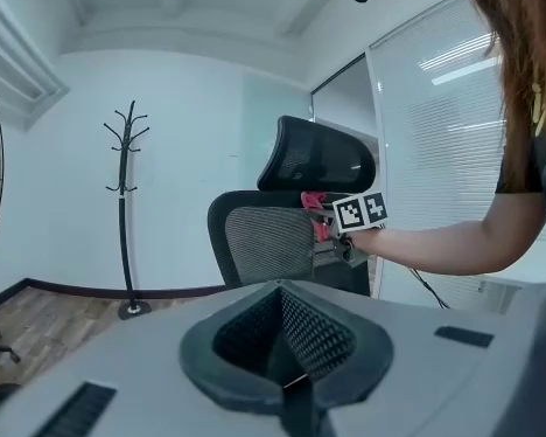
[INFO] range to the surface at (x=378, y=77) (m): 1.0
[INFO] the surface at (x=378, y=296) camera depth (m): 1.3
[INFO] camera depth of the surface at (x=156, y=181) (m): 1.3
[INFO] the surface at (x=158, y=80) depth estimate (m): 1.2
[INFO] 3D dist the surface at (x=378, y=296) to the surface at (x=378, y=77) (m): 1.8
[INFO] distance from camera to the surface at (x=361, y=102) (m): 1.3
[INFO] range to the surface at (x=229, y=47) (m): 1.4
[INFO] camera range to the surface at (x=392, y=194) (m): 1.1
